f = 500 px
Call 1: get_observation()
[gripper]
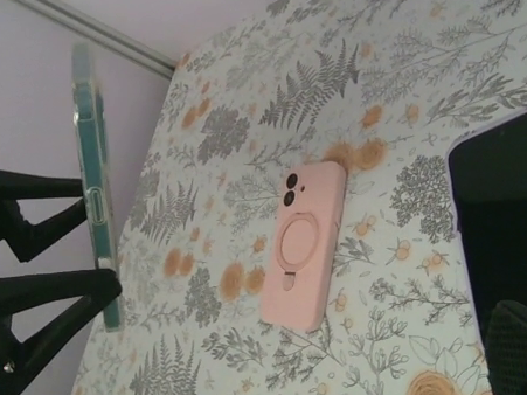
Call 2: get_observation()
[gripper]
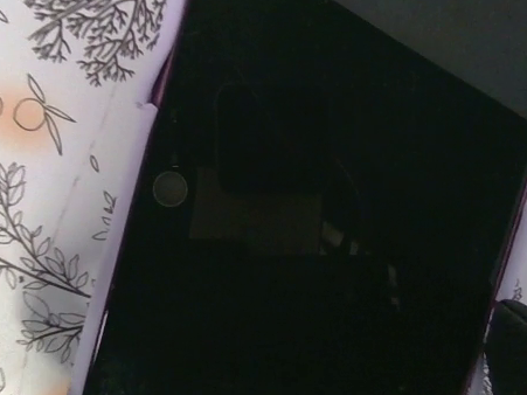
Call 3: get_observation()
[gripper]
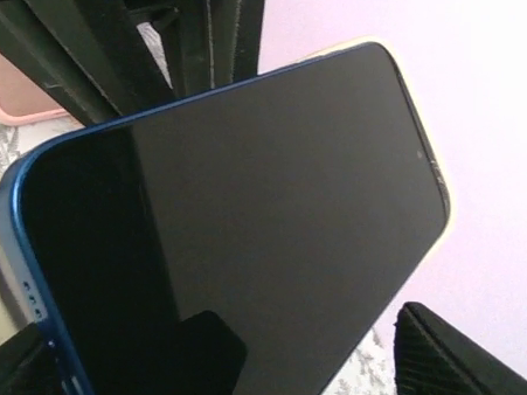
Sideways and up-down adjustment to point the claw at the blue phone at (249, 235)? For a straight-on approach to the blue phone at (249, 235), shift the end effector 1 millimeter to the right and 12 millimeters up.
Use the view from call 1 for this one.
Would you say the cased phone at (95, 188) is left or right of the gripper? The cased phone at (95, 188) is positioned to the gripper's left.
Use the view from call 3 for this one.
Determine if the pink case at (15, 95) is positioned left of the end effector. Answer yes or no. yes
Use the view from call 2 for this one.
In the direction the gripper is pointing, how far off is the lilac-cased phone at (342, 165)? The approach-axis offset between the TCP and the lilac-cased phone at (342, 165) is 13 millimeters.
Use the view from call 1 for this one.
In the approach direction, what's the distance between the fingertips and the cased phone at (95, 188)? Measured along the approach axis, the fingertips are short of the cased phone at (95, 188) by 129 millimeters.
